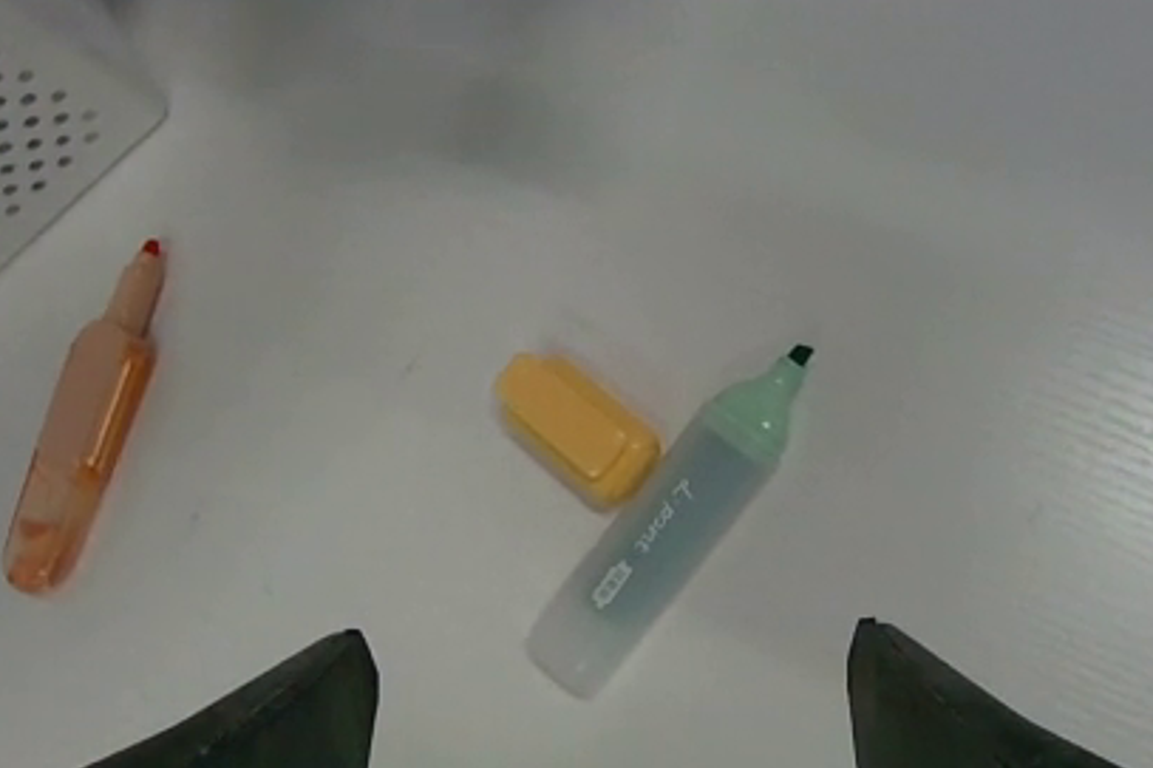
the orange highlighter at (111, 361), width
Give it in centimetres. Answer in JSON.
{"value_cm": 2.6}
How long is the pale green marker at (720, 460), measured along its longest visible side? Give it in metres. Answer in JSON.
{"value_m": 0.108}
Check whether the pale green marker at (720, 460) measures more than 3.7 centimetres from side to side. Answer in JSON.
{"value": false}
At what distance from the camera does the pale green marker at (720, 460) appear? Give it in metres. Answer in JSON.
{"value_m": 0.282}
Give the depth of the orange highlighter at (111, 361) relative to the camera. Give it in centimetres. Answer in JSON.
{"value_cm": 34.6}
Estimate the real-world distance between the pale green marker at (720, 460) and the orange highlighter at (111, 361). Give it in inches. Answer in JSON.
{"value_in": 7.8}
